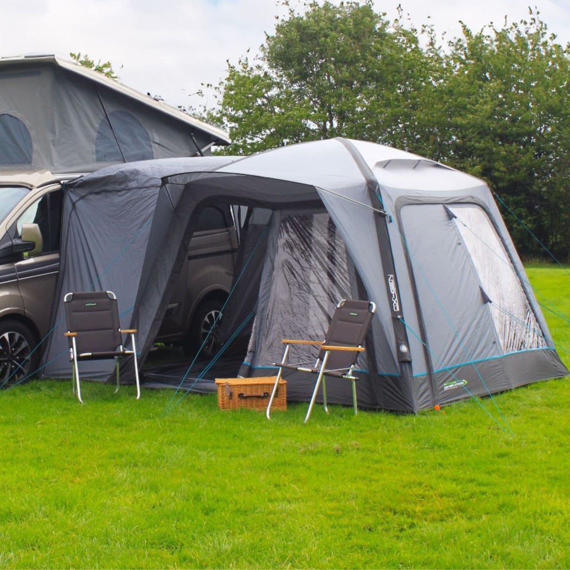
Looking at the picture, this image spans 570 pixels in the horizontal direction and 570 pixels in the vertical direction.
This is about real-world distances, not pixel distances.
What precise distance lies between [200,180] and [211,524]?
15.1ft

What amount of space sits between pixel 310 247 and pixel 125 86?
13.9ft

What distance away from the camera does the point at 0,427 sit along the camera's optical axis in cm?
632

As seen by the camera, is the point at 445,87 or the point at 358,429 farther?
the point at 445,87

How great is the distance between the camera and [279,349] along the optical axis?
7578 millimetres

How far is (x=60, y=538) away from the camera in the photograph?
407 centimetres

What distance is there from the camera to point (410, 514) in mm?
4414

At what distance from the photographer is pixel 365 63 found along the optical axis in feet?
113

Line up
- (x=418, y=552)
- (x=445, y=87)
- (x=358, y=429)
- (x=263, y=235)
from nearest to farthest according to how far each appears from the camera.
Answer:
(x=418, y=552) < (x=358, y=429) < (x=263, y=235) < (x=445, y=87)

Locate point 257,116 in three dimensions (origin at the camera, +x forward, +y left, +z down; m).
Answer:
(34.34, 1.21, -7.30)

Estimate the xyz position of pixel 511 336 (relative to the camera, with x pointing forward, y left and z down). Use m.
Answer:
(7.62, -2.17, 0.50)

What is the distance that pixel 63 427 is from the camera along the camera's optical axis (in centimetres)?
630

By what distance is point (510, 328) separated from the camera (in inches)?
302

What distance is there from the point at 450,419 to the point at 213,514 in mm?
2593

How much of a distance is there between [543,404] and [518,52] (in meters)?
26.5

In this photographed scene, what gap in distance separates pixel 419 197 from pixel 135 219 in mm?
2937

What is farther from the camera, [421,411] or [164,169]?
[164,169]

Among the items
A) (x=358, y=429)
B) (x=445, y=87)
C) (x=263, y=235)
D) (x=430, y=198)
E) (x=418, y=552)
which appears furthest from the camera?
(x=445, y=87)

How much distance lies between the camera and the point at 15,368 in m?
7.96

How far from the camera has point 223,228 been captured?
9.63 metres

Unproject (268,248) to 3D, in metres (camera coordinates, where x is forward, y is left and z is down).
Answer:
(7.94, 0.17, -0.37)

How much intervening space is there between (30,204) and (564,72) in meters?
25.7
